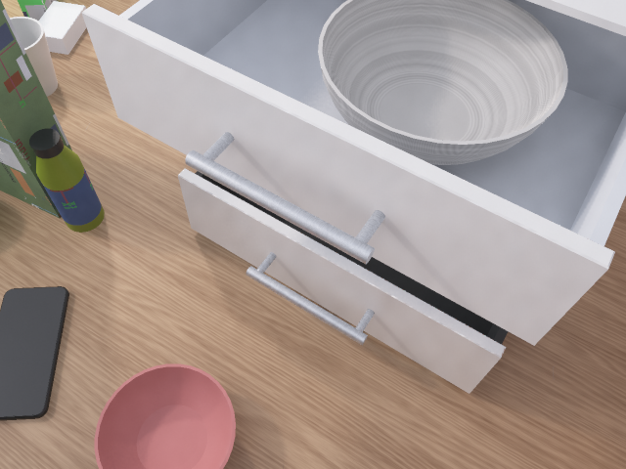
Compute the depth of the bowl near (166, 421) in camera coordinates.
Answer: About 54.4 cm.
Compute the depth of the spot at pixel (545, 187) in camera coordinates.
Answer: About 43.4 cm.
Compute the depth of the spot at pixel (387, 349) in camera coordinates.
Answer: About 59.9 cm.
